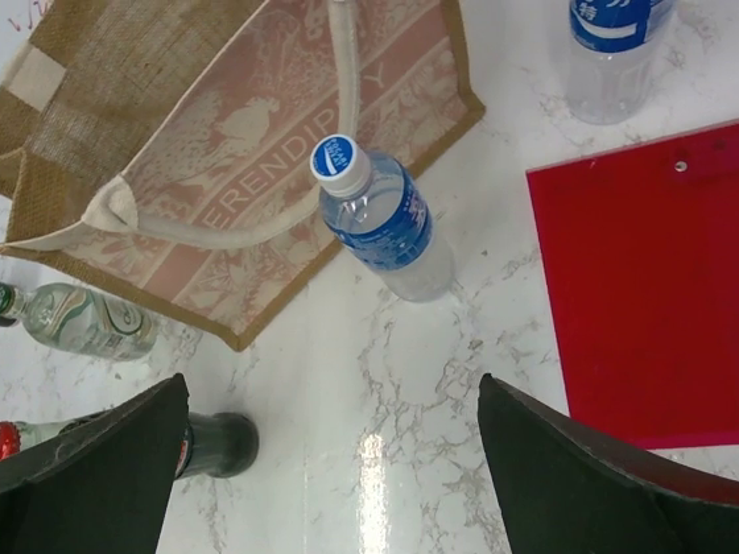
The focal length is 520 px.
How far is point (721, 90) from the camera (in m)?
0.411
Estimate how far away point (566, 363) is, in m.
0.409
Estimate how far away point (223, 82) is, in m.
0.297
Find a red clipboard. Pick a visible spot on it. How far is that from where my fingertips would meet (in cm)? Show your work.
Where the fingertips would meet: at (330, 389), depth ≈ 14.9 cm
Red clipboard: at (651, 227), depth ≈ 40.4 cm
Ahead = object depth - fingertip depth = 40.4 - 14.9 = 25.5 cm
Right of the fingertips ≈ 25.0 cm
Down from the fingertips ≈ -9.2 cm
Distance = √(ahead² + right² + down²) = √(25.5² + 25.0² + (-9.2)²) = 36.9 cm
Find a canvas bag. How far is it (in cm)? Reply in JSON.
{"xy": [170, 157], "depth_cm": 31.0}
